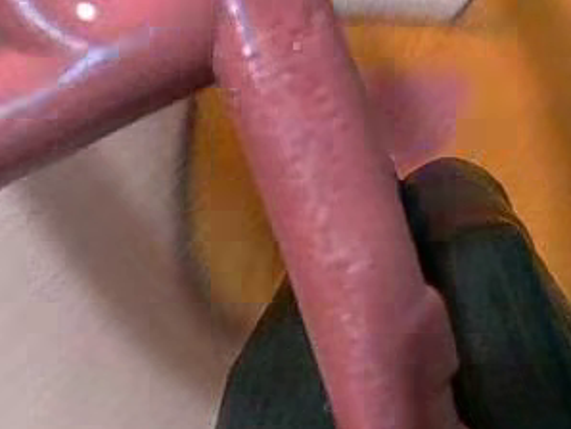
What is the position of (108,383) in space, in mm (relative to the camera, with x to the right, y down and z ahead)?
(-24, 23, 110)

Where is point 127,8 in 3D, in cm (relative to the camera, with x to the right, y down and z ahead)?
(-1.1, -1.4, 5.4)

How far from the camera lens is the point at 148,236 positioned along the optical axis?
0.11 meters

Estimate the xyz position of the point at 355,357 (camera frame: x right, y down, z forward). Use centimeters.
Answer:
(0.5, 1.0, 5.8)

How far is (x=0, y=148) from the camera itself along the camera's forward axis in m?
0.06

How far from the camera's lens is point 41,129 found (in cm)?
5.6

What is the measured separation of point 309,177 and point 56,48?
20 mm

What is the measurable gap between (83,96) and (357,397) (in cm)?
2.9

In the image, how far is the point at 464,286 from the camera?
0.06 metres

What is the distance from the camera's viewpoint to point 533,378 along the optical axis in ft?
0.20

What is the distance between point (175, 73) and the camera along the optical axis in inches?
2.18

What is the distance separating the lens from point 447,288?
6.3 cm

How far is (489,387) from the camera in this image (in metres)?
0.06

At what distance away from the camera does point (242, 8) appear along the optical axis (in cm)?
5.3
